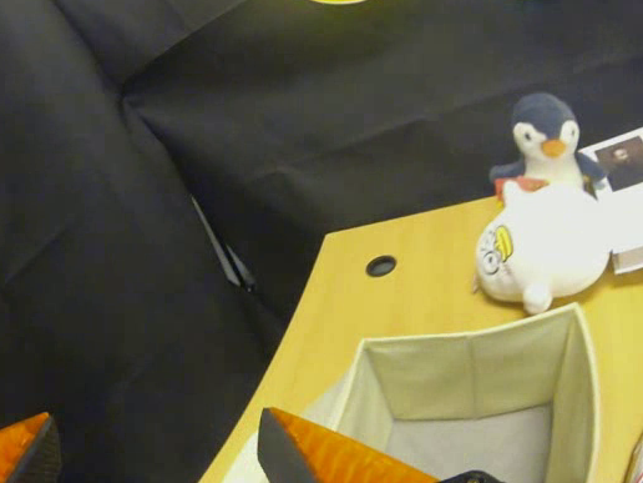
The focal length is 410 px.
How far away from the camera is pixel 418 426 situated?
402 millimetres

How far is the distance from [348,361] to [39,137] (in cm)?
71.9

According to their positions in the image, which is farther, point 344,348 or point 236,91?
point 236,91

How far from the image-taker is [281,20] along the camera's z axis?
68.7cm

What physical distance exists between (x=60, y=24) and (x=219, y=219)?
2.271ft

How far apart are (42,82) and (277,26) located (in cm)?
49.5

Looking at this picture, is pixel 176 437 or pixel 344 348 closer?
pixel 344 348

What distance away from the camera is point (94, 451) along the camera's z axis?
65.0 cm

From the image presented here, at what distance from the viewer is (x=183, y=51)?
0.759m

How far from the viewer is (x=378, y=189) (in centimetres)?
87.2

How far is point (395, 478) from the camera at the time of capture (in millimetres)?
96

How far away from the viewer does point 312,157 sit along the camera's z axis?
0.866m

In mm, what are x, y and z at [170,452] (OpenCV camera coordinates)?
(-320, 592, 824)

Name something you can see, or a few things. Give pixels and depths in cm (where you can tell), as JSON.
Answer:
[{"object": "dark-headed penguin plush", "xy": [546, 137]}, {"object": "light wooden table", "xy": [419, 288], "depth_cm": 63.5}, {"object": "white plush toy", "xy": [542, 250]}]

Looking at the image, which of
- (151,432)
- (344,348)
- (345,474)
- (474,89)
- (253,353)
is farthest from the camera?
(253,353)

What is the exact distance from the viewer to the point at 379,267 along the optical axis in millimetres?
724

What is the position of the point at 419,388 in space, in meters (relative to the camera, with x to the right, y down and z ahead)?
(0.106, 0.155, 0.369)

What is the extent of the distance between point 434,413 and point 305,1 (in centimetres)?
75.9
